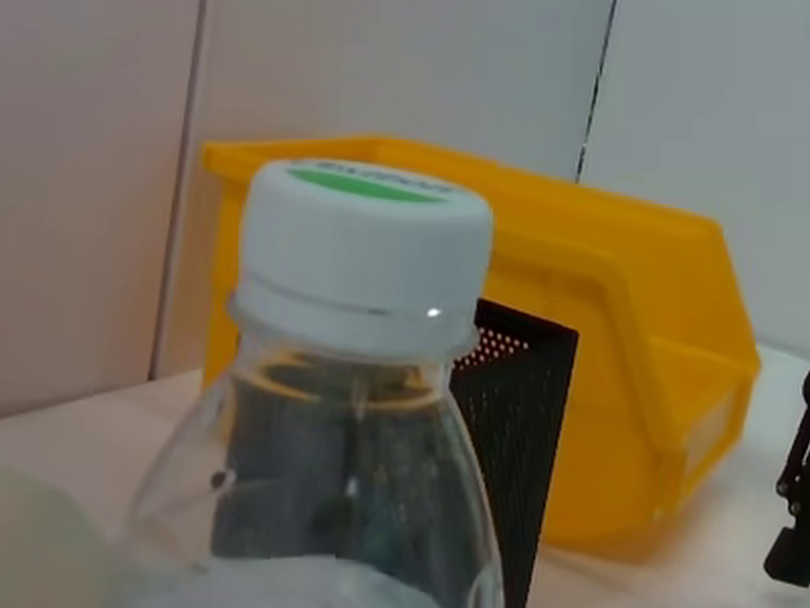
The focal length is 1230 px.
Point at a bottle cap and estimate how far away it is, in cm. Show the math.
Location: (366, 257)
Endpoints: (244, 241), (483, 281)
Span in pixels = √((483 - 244)² + (281 - 241)²) = 242 px
Real span ≈ 3.0 cm
Distance = focal length × real span / span in pixels = 1230 × 3.0 / 242 = 15.2 cm
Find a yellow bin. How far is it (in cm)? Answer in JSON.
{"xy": [697, 358], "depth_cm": 55.4}
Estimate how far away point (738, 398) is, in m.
0.54
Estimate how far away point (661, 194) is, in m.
0.89
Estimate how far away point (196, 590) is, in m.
0.15
